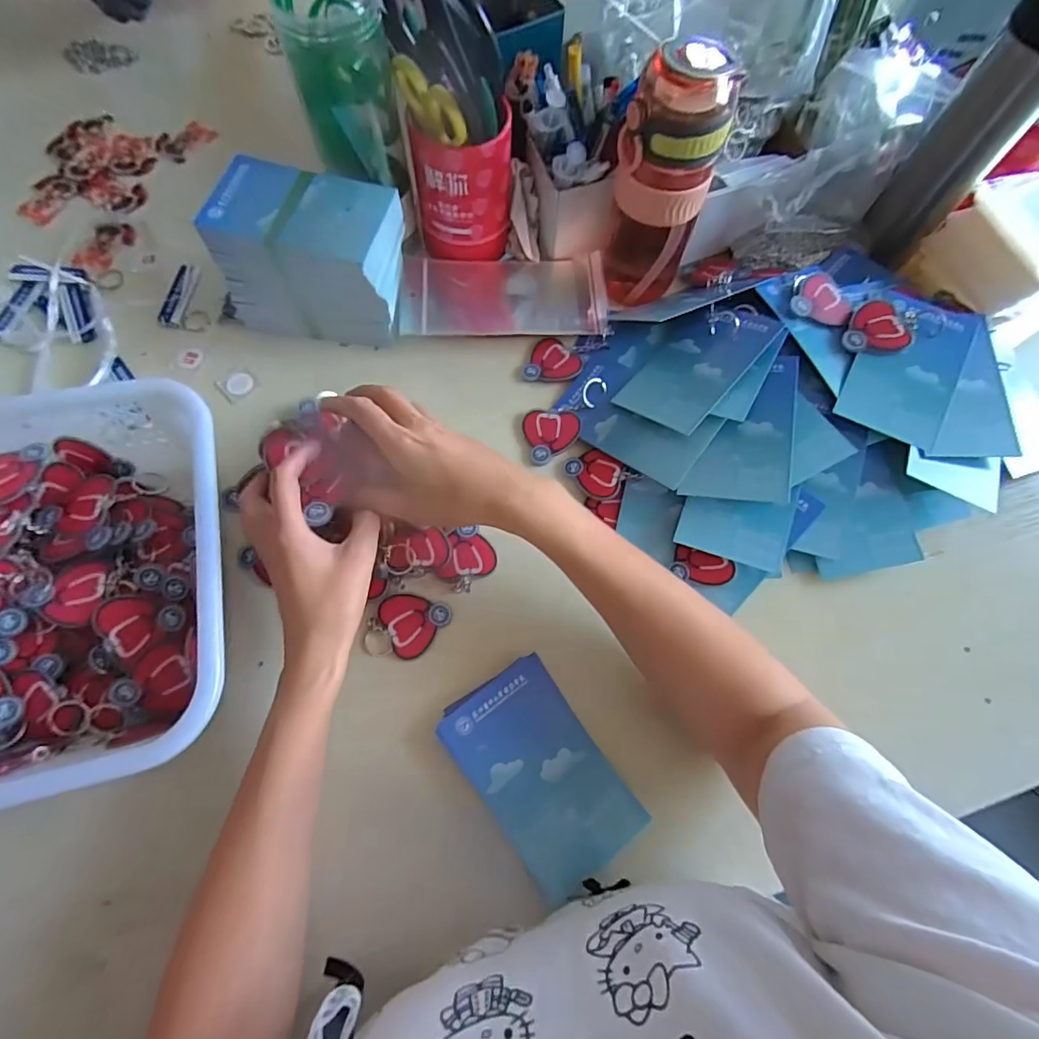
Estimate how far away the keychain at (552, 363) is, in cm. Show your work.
Edge pixels: (523, 367), (581, 367)
Physical span ≈ 5.5 cm
Span in pixels = 581 − 523 = 58 px
Focal length ≈ 510 px
Distance from the camera = focal length × physical span ÷ span in pixels = 510 × 5.5 ÷ 58 = 48.4 cm
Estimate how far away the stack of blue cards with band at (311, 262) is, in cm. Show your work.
Edge pixels: (195, 227), (404, 227)
Physical span ≈ 18.2 cm
Span in pixels = 404 − 195 = 209 px
Distance from the camera = focal length × physical span ÷ span in pixels = 510 × 18.2 ÷ 209 = 44.4 cm
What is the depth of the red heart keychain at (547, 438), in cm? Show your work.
Edge pixels: (522, 429), (580, 429)
Physical span ≈ 5.1 cm
Span in pixels = 580 − 522 = 58 px
Distance from the camera = focal length × physical span ÷ span in pixels = 510 × 5.1 ÷ 58 = 44.8 cm
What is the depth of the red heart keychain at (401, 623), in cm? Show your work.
Edge pixels: (367, 622), (450, 622)
Physical span ≈ 6.3 cm
Span in pixels = 450 − 367 = 83 px
Distance from the camera = focal length × physical span ÷ span in pixels = 510 × 6.3 ÷ 83 = 38.7 cm
